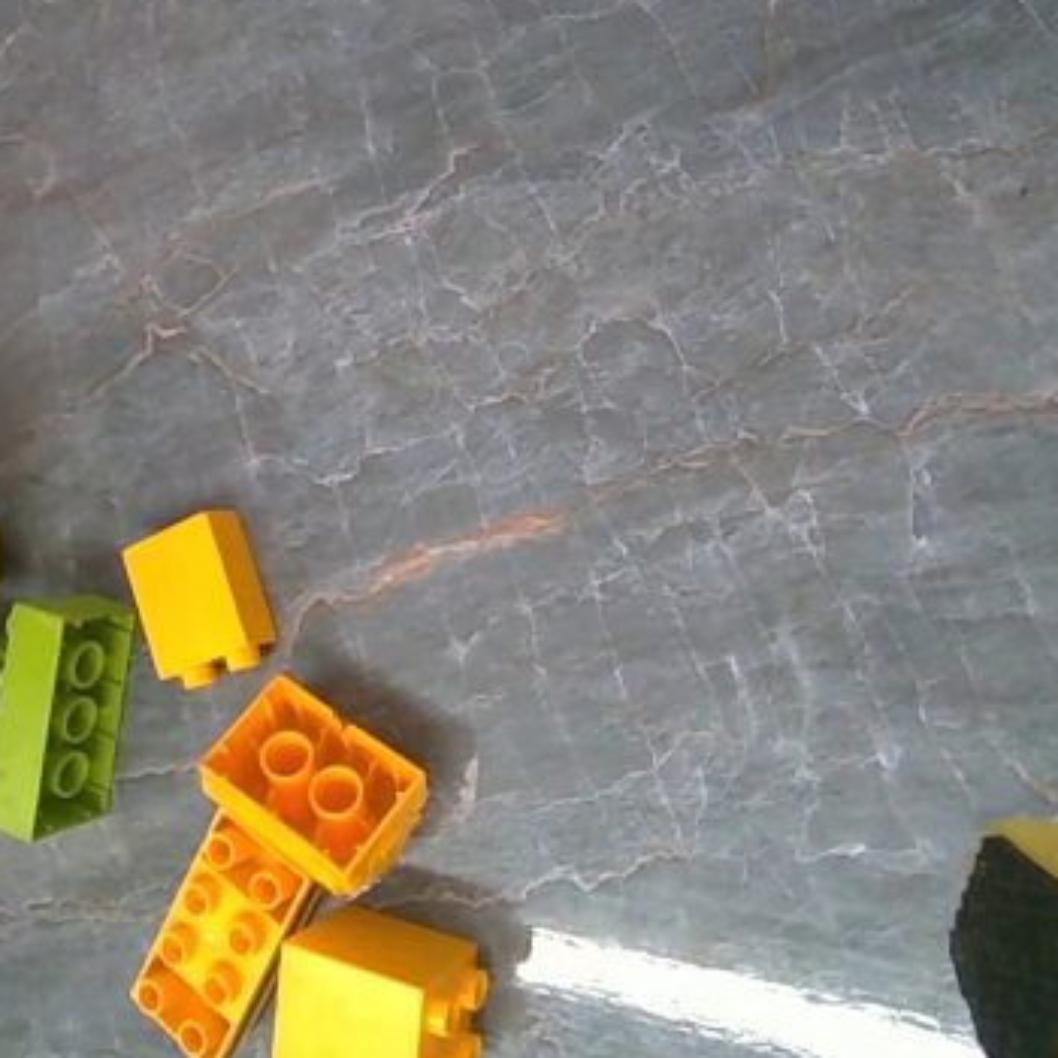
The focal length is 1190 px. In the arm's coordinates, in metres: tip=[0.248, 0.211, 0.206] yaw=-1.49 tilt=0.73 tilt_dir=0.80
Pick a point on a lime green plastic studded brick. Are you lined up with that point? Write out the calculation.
Lime green plastic studded brick: at (64, 678)
Spot straight below the gripper: (818, 646)
Offset right in the image: about -0.197 m
Offset up in the image: about -0.016 m
Image right, in the arm's axes = (cos(yaw), sin(yaw)) = (cos(-1.49), sin(-1.49)) = (0.081, -0.997)
Image up, in the arm's axes = (-sin(yaw), cos(yaw)) = (0.997, 0.081)
Move = offset right * image right + offset up * image up = -0.197 * (0.081, -0.997) + (-0.016) * (0.997, 0.081) = (-0.032, 0.195) m
New position = tip + move = (0.248, 0.211) + (-0.032, 0.195) = (0.216, 0.406) m
Distance to move = sqrt((-0.032)^2 + 0.195^2) = 0.198 m
Lined up (within 0.02 m)? 0.198 >= 0.02, so no
